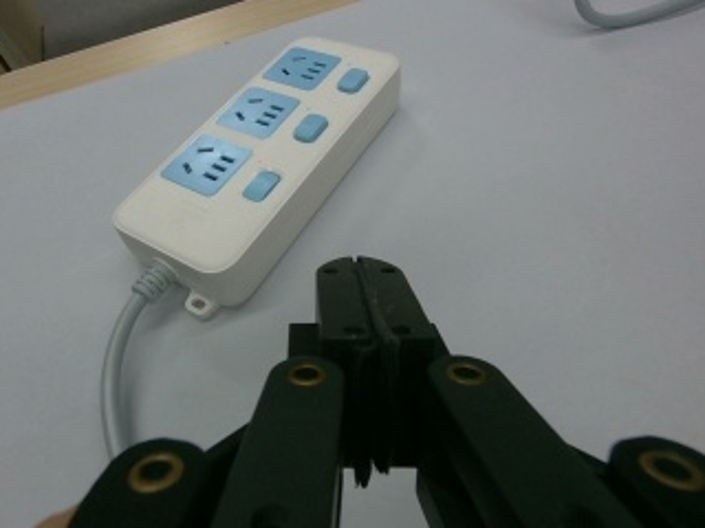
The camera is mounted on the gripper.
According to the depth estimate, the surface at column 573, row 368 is one hundred ninety millimetres from the camera.
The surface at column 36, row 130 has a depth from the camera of two hundred ninety-five millimetres.
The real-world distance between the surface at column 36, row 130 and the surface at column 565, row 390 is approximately three hundred thirty-four millimetres.
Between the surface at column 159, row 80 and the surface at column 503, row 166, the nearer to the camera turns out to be the surface at column 503, row 166.
